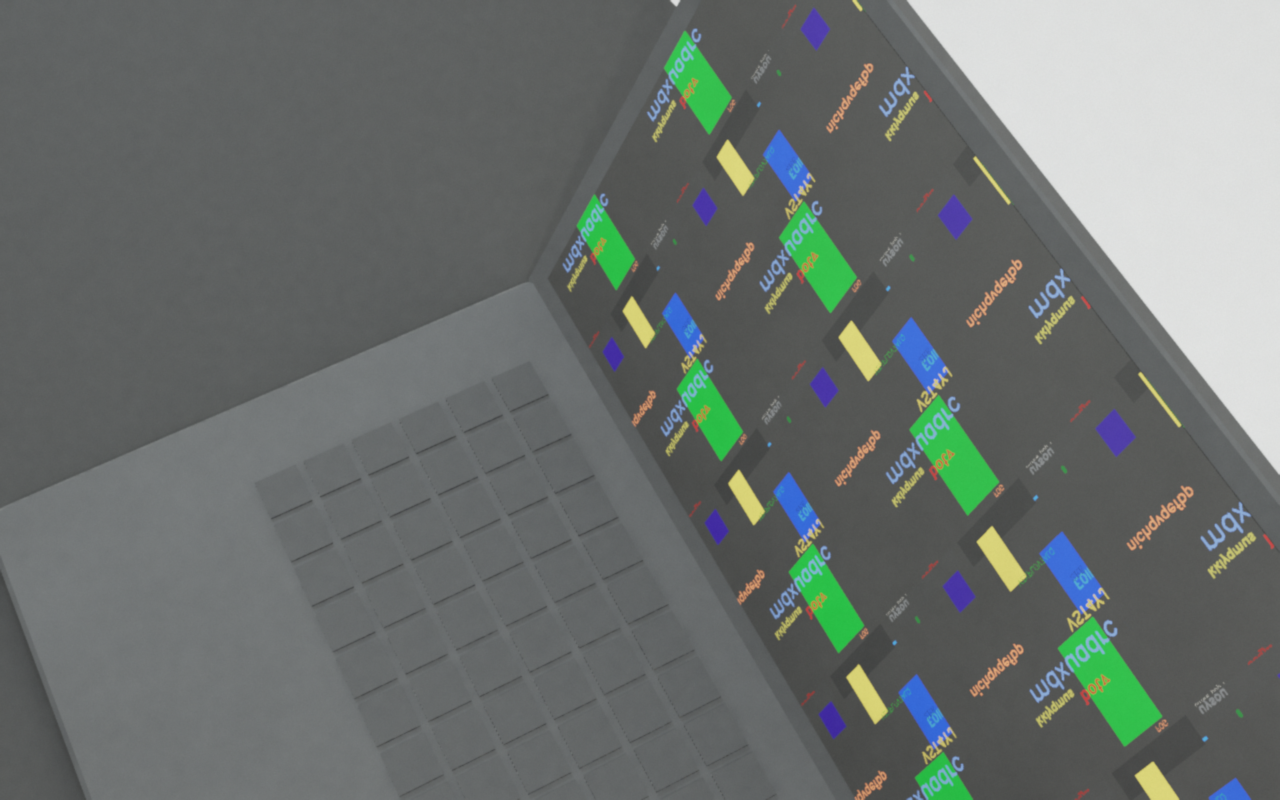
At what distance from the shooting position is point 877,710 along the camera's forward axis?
54.4 cm

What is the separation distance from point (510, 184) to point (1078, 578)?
0.320m

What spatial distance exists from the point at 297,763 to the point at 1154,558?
0.947 ft

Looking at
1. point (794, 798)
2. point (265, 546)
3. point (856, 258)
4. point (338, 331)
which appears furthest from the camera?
point (338, 331)

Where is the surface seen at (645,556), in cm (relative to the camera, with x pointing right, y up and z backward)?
(0.2, -5.6, -60.9)

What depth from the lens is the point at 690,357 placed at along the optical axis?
0.593 m

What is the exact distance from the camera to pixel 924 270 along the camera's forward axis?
501mm

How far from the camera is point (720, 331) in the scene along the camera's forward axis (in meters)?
0.578

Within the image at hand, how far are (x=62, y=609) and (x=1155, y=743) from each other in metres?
0.368

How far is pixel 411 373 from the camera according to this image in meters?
0.644

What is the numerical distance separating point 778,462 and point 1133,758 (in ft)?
0.503

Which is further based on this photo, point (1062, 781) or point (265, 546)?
point (265, 546)

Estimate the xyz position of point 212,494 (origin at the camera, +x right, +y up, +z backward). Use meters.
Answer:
(-0.155, -0.034, -0.619)

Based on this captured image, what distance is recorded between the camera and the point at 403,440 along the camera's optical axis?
630 millimetres

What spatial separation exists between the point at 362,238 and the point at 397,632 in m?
0.176

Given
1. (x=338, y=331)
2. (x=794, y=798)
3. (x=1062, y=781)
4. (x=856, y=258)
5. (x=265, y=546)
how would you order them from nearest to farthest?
(x=1062, y=781), (x=856, y=258), (x=794, y=798), (x=265, y=546), (x=338, y=331)

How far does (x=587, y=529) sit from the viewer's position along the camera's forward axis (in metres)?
0.612

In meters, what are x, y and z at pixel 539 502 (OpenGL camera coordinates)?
(-0.036, -0.037, -0.619)

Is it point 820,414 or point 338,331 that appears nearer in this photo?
point 820,414

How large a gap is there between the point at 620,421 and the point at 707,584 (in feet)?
0.233

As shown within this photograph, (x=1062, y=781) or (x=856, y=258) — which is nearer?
(x=1062, y=781)

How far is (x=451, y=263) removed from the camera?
0.683m

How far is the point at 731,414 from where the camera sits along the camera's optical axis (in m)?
0.580
